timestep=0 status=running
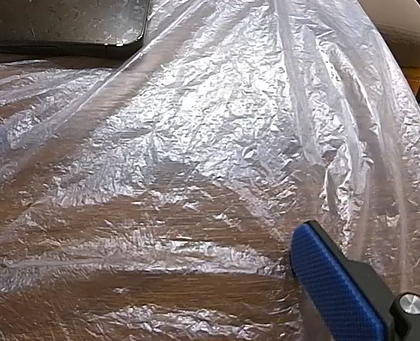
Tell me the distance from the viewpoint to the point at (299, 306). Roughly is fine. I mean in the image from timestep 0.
11 centimetres
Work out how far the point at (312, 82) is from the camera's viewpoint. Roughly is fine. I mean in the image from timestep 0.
15 centimetres
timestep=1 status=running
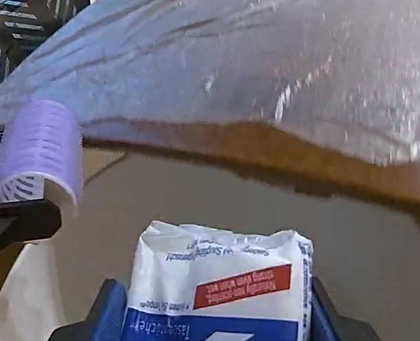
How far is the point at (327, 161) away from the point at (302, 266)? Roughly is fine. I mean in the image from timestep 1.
6 centimetres
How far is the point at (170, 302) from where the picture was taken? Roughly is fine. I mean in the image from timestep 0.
10 centimetres
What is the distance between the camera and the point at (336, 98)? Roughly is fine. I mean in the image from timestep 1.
17 centimetres
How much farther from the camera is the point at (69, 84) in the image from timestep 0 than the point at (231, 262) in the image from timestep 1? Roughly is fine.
3 centimetres
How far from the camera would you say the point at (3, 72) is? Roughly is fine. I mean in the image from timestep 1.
117 centimetres
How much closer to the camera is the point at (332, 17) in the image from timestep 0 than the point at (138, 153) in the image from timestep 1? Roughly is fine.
3 centimetres
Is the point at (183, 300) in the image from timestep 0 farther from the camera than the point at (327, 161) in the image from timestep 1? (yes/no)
no
